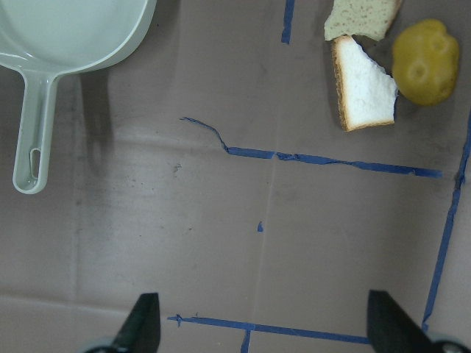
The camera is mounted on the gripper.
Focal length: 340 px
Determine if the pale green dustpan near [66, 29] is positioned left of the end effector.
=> Yes.
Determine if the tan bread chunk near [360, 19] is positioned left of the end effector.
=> No.
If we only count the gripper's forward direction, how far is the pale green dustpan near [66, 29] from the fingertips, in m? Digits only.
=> 0.277
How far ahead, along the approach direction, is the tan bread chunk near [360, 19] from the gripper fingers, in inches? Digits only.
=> 10.0
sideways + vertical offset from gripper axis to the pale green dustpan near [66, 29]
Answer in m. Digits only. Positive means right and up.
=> (-0.219, 0.206)
